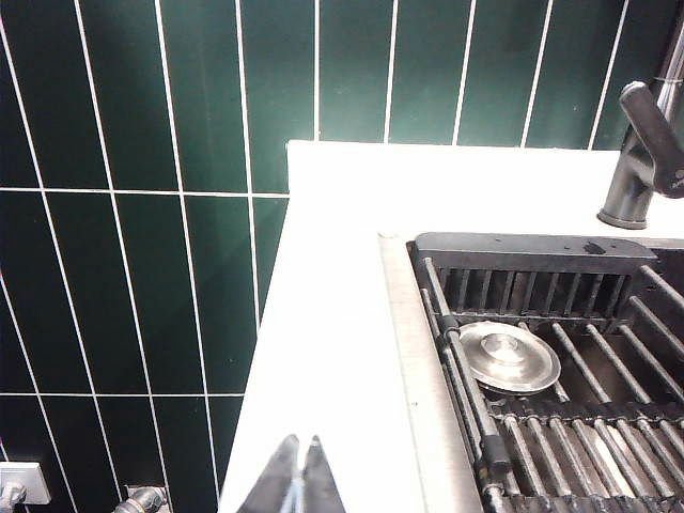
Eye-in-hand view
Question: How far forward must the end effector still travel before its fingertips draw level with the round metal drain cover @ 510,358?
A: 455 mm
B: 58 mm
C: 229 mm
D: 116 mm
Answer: C

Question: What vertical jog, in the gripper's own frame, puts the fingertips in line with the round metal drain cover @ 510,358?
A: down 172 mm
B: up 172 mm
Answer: A

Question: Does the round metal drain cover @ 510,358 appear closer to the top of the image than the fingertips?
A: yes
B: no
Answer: A

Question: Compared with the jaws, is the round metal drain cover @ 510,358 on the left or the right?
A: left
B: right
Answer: B

